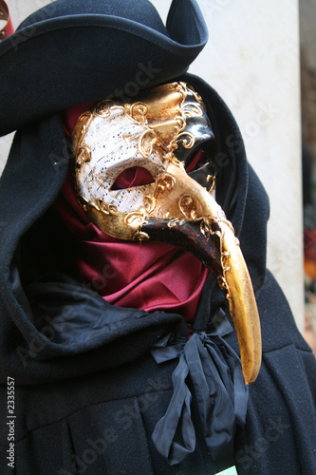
Operator: Estimate the camera's range to the venetian plague doctor mask at column 164, row 191.
Options: 197 mm | 389 mm | 100 mm | 769 mm
Robot: 769 mm
Operator: How far is the spot at column 66, row 290 from where the picture was taken?
Options: 479 mm | 797 mm
Robot: 797 mm
Operator: Please tell me whether the spot at column 257, row 19 or the spot at column 142, row 269 is farther from the camera.
Options: the spot at column 257, row 19 | the spot at column 142, row 269
Robot: the spot at column 257, row 19
Operator: I need to know: is the spot at column 281, row 330 nearer the camera than the long curved beak is?
Options: No | Yes
Robot: No
Operator: Roughly how far is the black fabric bow at column 207, row 394 from the venetian plague doctor mask at column 164, row 191 in the actual scene?
Options: 206 mm | 324 mm | 511 mm | 131 mm
Robot: 206 mm
Operator: Let me know the depth of the black fabric bow.
Options: 733 mm | 1110 mm | 485 mm | 320 mm
Robot: 733 mm
Operator: Checking: how far is the long curved beak at column 211, row 248 from the spot at column 142, row 269?
Options: 44 mm | 195 mm | 21 mm | 93 mm
Robot: 93 mm
